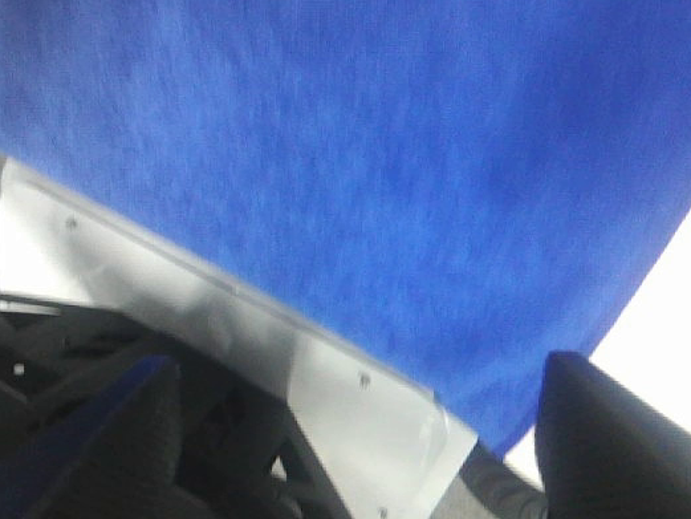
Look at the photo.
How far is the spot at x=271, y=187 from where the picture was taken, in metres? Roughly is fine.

About 0.27 metres.

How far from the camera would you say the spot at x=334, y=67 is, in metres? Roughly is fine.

About 0.23 metres.

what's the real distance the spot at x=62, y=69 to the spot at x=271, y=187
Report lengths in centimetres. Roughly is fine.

About 10 centimetres.

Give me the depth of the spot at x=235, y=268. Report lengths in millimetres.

About 296 millimetres.

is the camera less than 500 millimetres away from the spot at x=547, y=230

Yep.

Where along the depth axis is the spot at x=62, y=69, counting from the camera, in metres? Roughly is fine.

About 0.27 metres.

